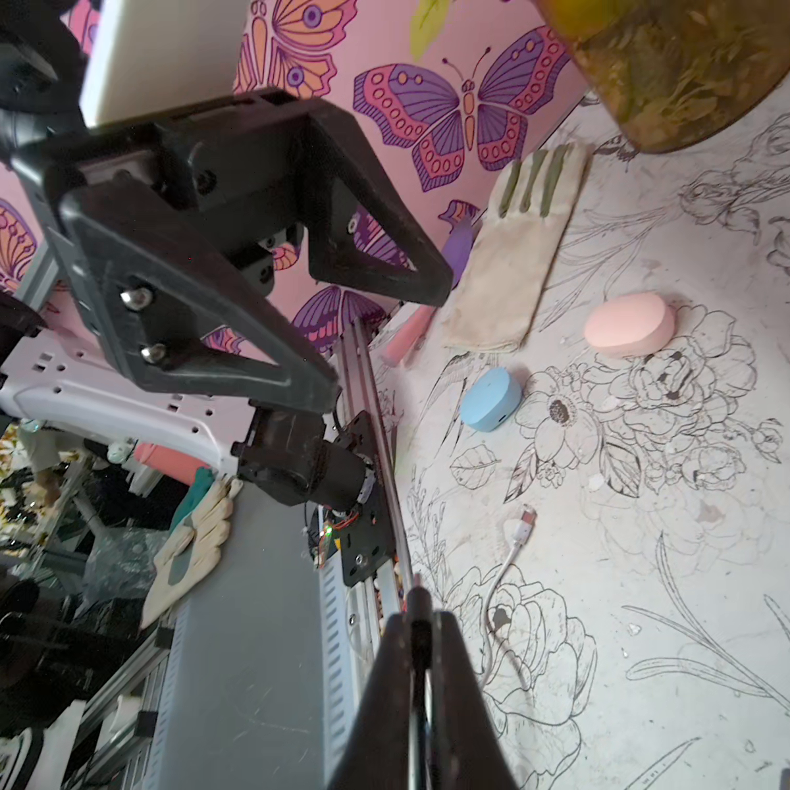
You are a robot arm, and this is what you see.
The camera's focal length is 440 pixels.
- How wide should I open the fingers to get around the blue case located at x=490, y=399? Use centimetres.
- 4.2 centimetres.
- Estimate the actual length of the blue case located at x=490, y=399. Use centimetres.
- 6.0 centimetres.
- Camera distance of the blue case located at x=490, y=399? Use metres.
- 0.392 metres.
